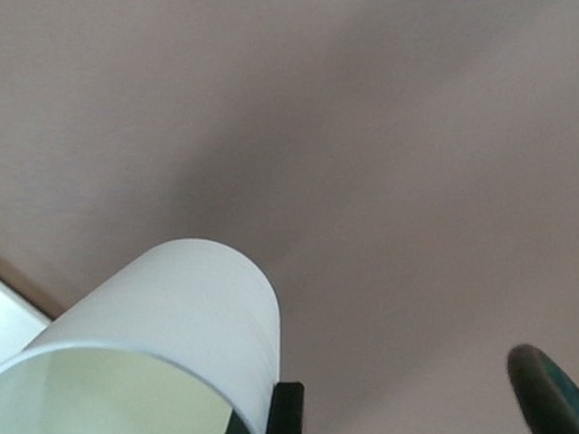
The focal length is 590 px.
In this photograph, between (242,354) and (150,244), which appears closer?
(242,354)

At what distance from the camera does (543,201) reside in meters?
0.345

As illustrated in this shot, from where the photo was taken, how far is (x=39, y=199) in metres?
0.360

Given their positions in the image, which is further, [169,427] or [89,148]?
[89,148]

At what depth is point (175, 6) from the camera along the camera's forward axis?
30.8 centimetres

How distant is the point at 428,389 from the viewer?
0.411 m

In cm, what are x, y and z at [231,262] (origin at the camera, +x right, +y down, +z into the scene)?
(-1.9, 1.5, 18.9)

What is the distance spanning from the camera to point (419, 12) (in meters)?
0.303

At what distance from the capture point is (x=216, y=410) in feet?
0.619

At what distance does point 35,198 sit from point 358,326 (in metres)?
0.220

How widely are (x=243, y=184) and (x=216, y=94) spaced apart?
56mm

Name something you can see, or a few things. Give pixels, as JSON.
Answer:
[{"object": "cup", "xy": [137, 363]}]

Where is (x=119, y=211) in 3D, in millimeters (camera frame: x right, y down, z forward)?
(-104, -3, 361)

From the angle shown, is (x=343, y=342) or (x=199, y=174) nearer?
(x=199, y=174)

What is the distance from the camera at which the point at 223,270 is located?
0.178m

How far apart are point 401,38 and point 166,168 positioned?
0.154m

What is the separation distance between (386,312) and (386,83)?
0.152 metres

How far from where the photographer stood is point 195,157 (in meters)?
0.344
